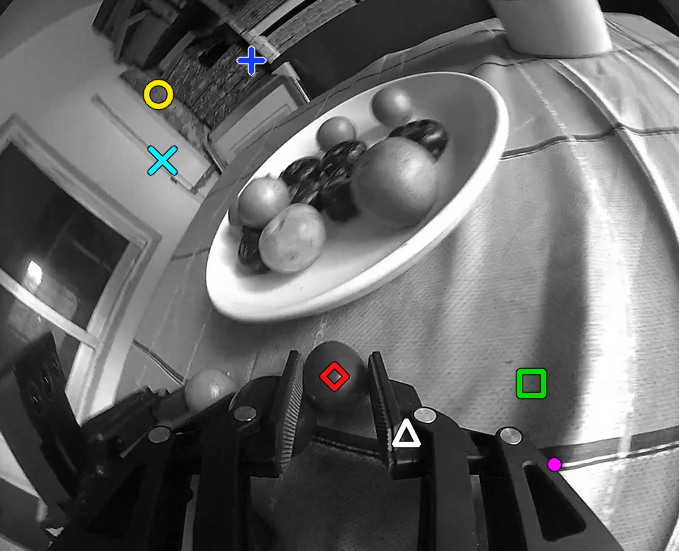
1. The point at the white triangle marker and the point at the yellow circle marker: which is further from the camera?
point at the yellow circle marker
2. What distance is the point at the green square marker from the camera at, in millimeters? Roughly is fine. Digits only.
82
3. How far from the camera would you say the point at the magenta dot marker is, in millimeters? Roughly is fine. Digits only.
58
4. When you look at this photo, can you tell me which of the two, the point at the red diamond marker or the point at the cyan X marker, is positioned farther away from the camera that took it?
point at the cyan X marker
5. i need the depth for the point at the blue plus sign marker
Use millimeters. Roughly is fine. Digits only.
992
